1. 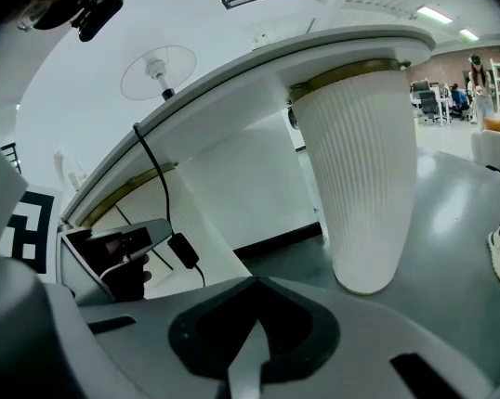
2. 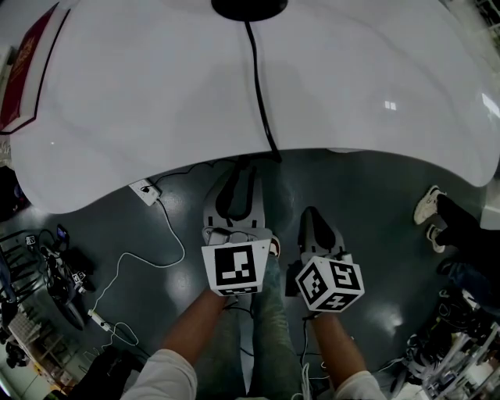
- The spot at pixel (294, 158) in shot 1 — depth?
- Close to 66.2 cm.
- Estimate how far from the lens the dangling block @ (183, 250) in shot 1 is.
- About 20.2 cm.
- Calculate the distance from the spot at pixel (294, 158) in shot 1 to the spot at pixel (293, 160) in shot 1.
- Roughly 1.0 cm in a straight line.
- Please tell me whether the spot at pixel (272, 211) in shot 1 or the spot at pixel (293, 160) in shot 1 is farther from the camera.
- It would be the spot at pixel (272, 211) in shot 1.
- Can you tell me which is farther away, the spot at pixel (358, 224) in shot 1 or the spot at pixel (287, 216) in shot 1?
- My answer is the spot at pixel (287, 216) in shot 1.
